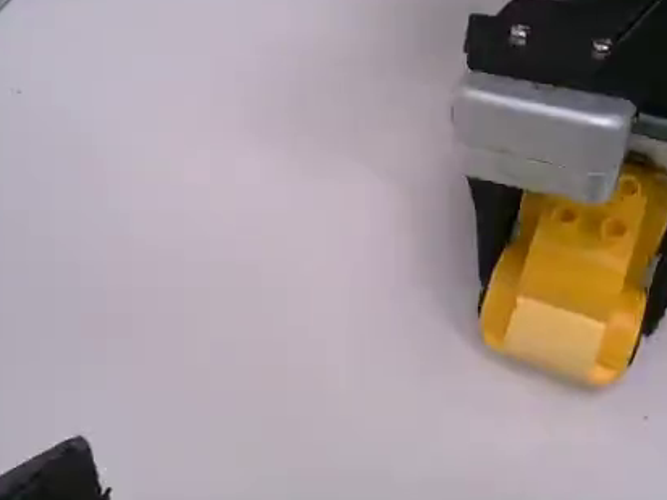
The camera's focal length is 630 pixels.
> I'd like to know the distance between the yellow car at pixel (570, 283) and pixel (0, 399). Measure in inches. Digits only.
9.8
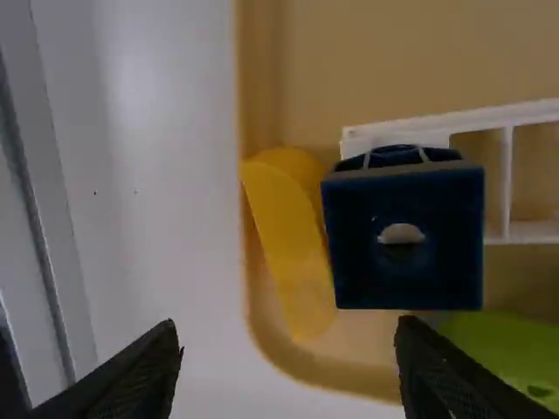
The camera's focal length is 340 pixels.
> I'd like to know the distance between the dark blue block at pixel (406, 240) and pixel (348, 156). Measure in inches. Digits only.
1.4
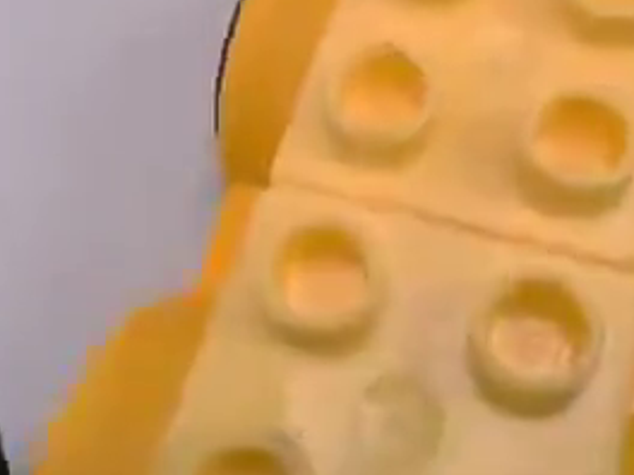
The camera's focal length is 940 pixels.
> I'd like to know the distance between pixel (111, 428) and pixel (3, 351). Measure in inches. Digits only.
1.8
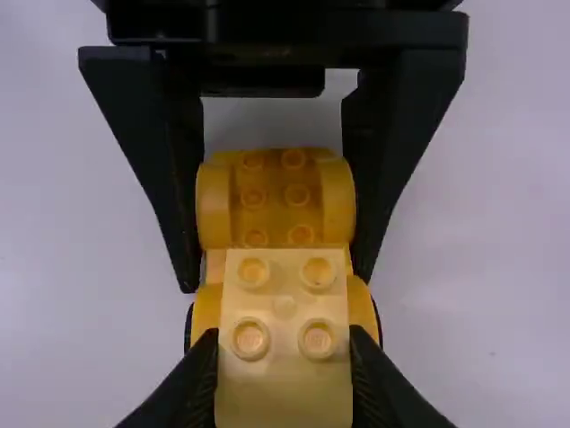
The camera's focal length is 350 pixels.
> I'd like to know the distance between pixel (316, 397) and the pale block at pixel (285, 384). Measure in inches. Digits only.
0.3
